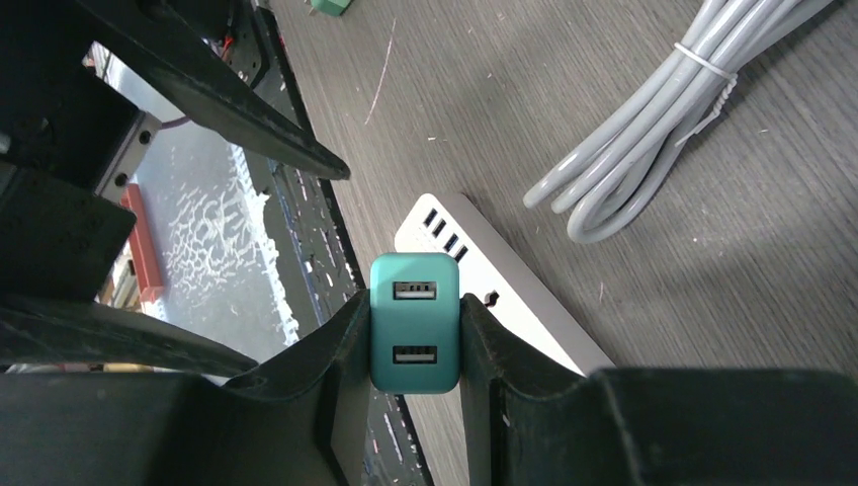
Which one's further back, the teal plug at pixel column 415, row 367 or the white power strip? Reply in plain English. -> Looks like the white power strip.
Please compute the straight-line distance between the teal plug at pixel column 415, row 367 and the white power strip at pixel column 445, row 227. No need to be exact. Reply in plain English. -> The distance is about 14 cm.
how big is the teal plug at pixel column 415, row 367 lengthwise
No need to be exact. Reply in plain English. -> I'd put the teal plug at pixel column 415, row 367 at 4 cm.
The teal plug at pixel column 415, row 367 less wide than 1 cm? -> no
